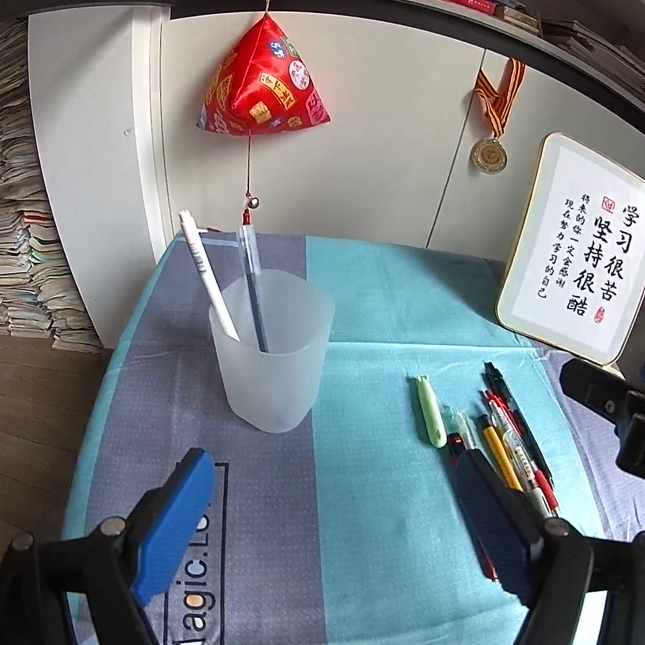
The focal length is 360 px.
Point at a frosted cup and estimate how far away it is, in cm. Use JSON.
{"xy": [271, 390], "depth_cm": 21.7}
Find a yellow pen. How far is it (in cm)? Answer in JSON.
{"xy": [490, 434], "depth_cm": 27.9}
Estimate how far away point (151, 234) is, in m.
0.581
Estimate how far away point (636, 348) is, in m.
0.666
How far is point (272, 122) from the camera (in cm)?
41.1
